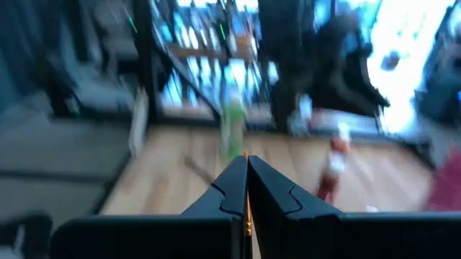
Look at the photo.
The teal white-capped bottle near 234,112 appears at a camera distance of 19.3 in.
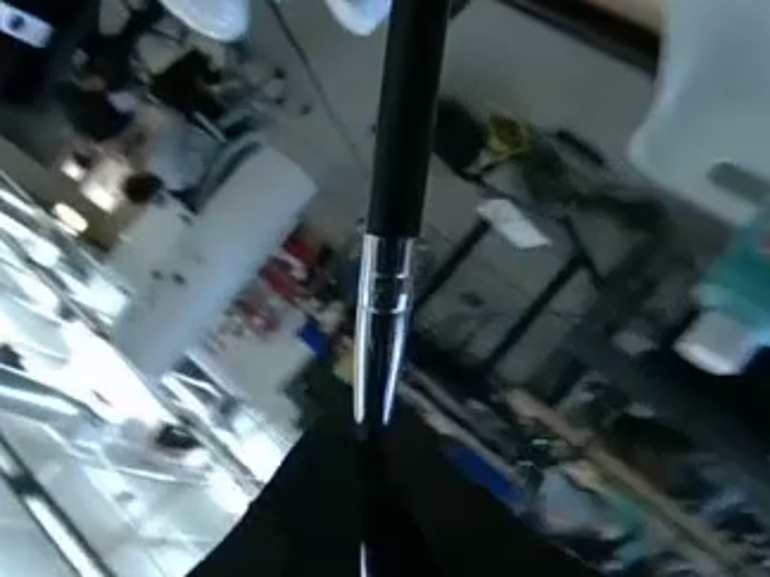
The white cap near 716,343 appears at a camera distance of 15.0 in.
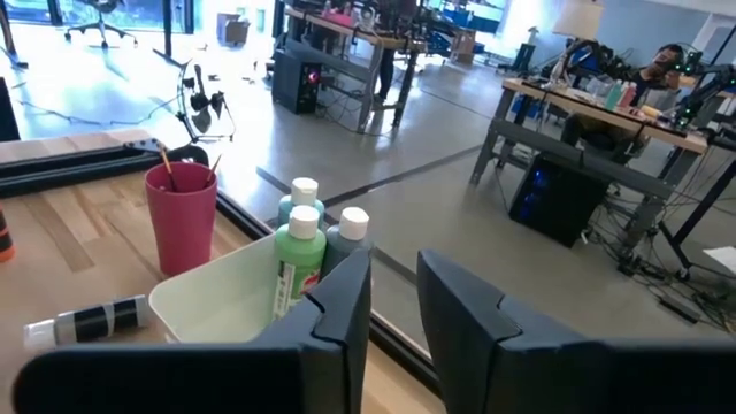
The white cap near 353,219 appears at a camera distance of 14.2 in.
